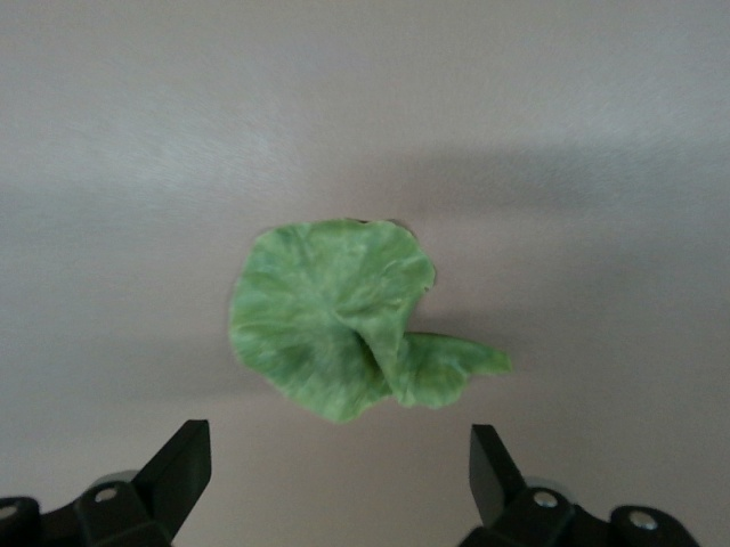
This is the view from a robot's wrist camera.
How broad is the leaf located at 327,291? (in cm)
9.1 cm.

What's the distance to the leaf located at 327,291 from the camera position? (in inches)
9.0 in.

